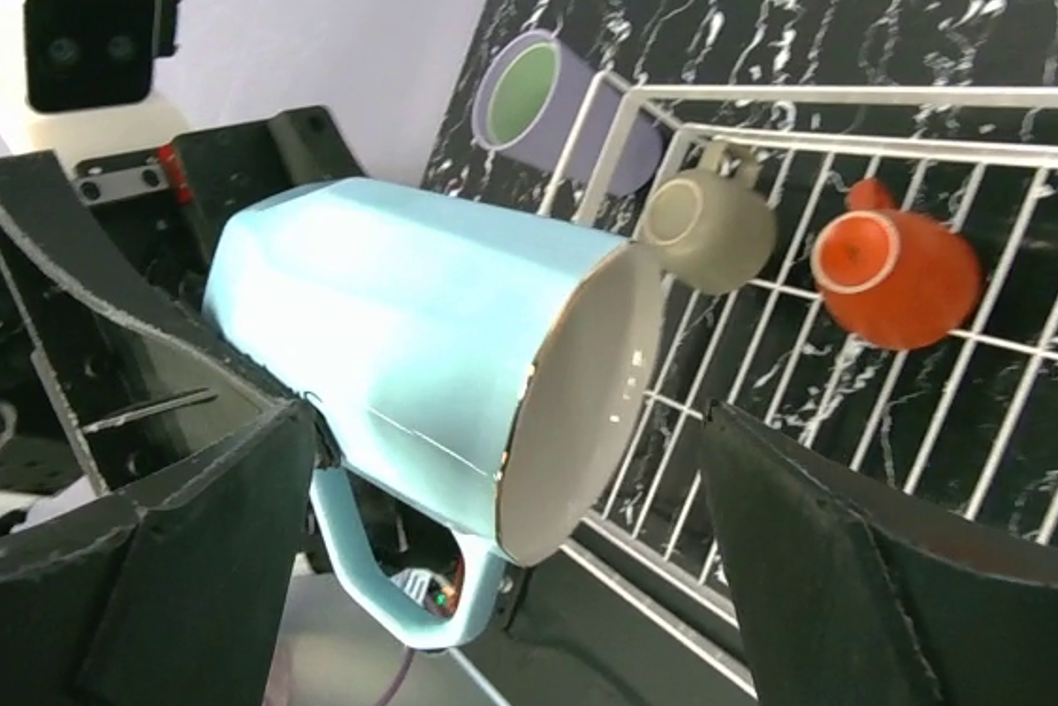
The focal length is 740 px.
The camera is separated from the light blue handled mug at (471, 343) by 0.150 m.
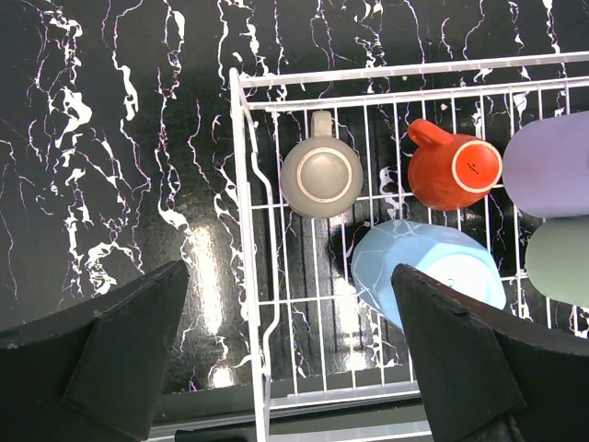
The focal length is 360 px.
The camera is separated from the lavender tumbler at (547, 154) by 0.278 m.
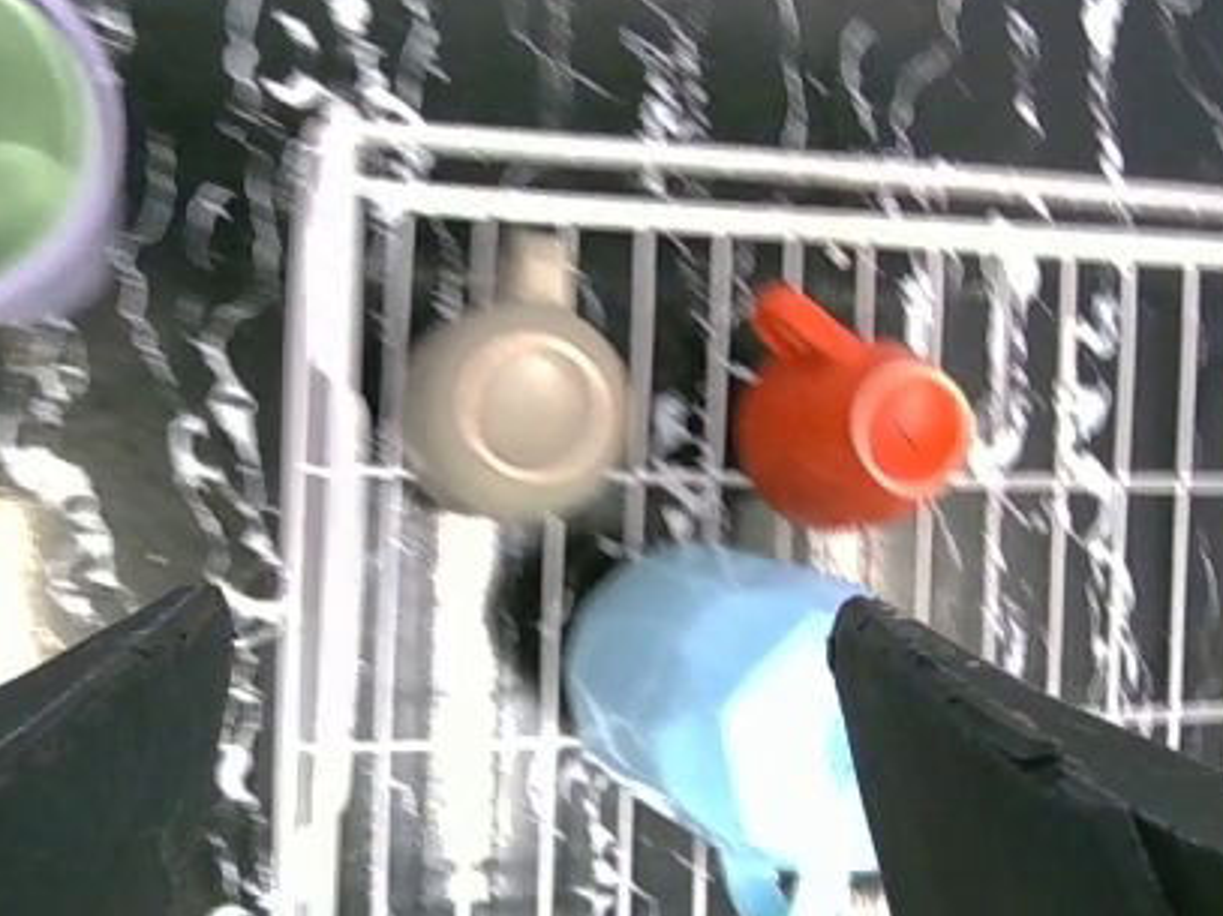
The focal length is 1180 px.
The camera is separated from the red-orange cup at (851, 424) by 0.334 m.
